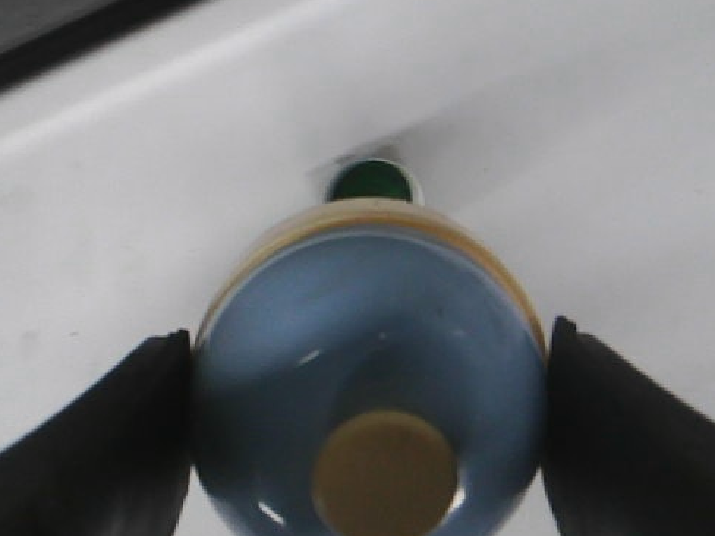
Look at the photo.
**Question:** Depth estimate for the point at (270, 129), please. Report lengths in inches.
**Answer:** 10.6 in.

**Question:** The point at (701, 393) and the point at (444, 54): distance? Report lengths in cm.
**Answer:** 16.2 cm.

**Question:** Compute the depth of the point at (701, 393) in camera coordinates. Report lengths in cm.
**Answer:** 27.8 cm.

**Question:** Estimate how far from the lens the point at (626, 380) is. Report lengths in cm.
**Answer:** 9.6 cm.

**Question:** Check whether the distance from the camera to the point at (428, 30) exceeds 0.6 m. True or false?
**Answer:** False.

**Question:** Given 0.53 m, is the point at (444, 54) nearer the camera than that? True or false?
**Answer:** True.

